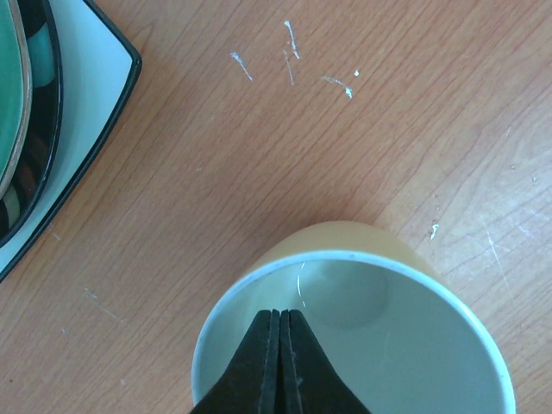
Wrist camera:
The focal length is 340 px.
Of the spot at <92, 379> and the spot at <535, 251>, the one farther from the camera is the spot at <92, 379>.
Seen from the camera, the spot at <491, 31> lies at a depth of 0.155 m.
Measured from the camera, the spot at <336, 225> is 0.155 m away.
